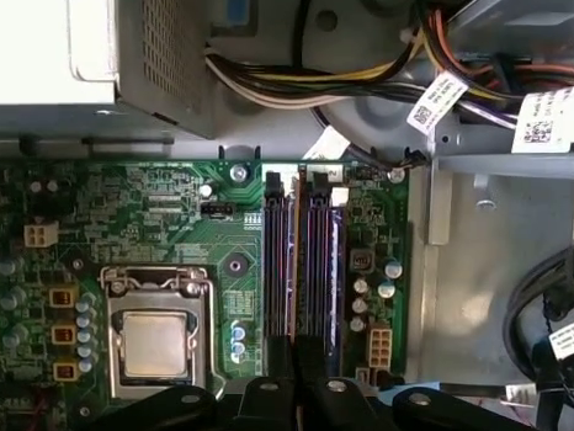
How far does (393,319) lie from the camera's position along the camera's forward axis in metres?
0.237

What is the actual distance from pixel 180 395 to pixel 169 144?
0.140m

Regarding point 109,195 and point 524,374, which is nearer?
point 109,195

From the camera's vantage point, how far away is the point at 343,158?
22.9 centimetres

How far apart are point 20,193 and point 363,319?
0.171 m

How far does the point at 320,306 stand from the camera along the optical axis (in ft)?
0.716

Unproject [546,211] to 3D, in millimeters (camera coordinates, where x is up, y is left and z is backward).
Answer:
(2, -130, -252)

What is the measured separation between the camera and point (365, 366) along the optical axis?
0.230m

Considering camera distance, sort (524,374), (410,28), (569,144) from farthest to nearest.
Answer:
(524,374) > (410,28) > (569,144)

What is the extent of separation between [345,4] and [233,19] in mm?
52

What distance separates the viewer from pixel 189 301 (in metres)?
0.226

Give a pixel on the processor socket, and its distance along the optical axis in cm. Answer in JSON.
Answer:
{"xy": [158, 344], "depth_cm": 22.6}

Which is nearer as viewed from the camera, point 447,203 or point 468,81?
point 468,81

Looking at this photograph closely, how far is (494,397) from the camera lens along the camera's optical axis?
233 millimetres

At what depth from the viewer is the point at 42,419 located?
9.17 inches

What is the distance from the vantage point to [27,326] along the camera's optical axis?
0.227 m

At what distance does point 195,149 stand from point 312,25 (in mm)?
80

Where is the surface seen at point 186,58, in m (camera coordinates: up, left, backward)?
(0.051, 0.033, -0.158)
